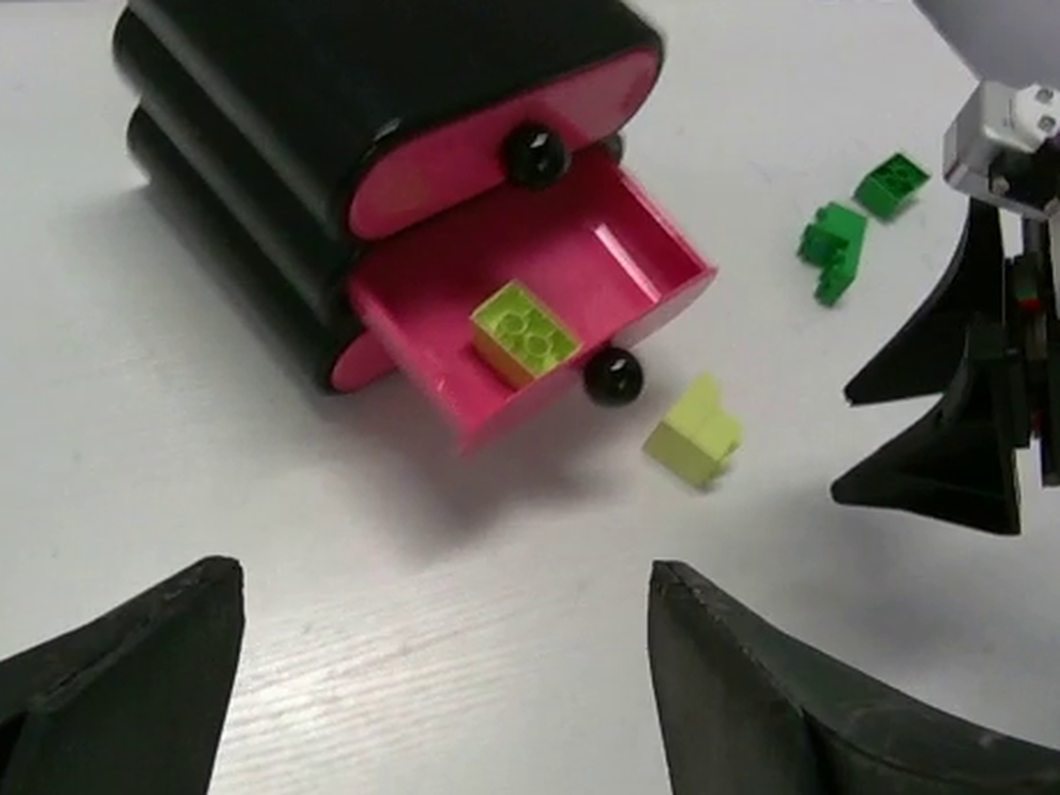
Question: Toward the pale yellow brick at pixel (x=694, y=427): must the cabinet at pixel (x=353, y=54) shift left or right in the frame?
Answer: right

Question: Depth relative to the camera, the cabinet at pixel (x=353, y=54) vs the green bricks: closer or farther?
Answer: closer

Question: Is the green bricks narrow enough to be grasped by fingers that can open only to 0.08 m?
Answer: Yes.

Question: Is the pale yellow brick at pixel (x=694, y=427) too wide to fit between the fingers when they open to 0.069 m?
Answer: No.

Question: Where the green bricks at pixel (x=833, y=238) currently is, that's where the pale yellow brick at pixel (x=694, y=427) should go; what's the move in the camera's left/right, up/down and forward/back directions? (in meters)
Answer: right 0.119, up 0.132 and forward 0.104

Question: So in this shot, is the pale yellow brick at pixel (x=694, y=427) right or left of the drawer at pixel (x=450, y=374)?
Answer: right

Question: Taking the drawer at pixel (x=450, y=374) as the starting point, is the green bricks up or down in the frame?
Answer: up

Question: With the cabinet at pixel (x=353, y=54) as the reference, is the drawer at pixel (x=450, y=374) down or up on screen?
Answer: down

